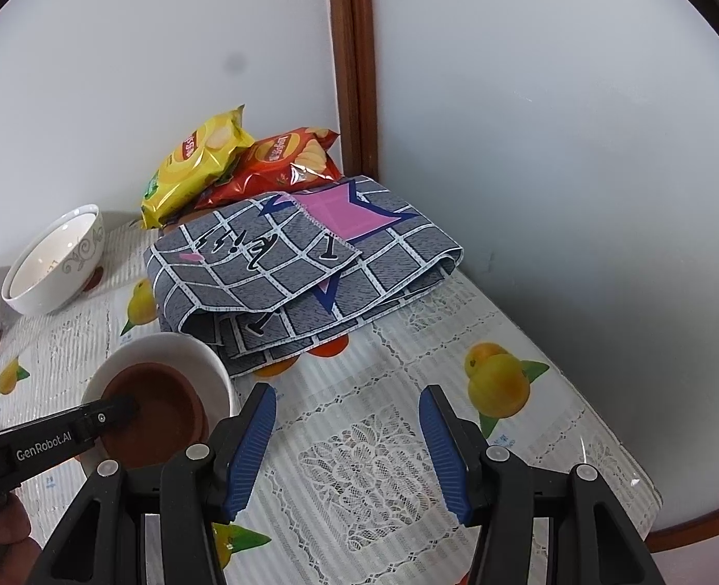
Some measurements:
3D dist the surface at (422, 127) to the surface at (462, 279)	26.9 centimetres
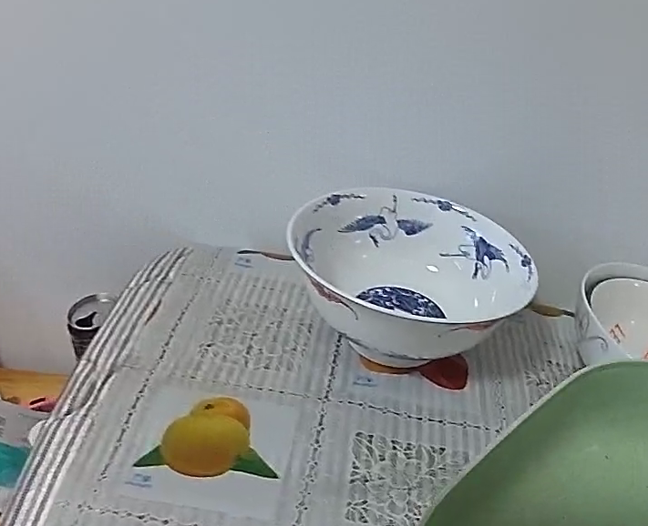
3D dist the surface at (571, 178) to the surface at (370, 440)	29.3 centimetres
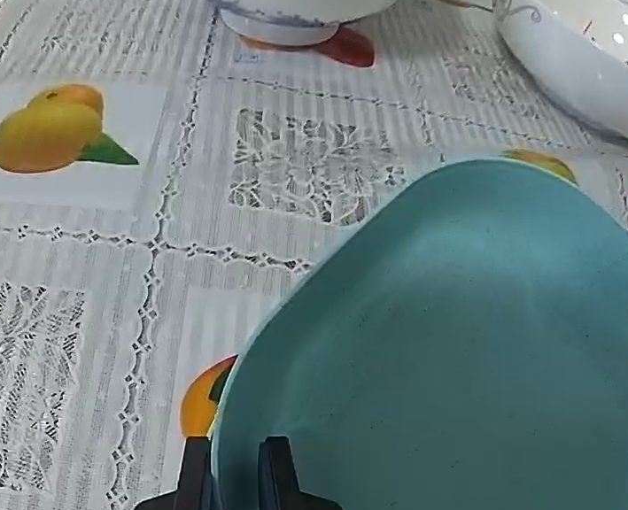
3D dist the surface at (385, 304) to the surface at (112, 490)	10.2 centimetres
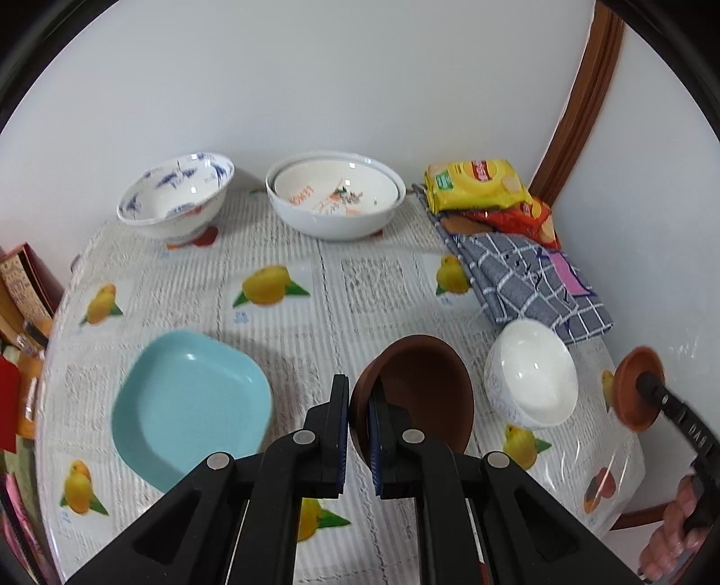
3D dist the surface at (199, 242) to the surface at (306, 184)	18.9 centimetres
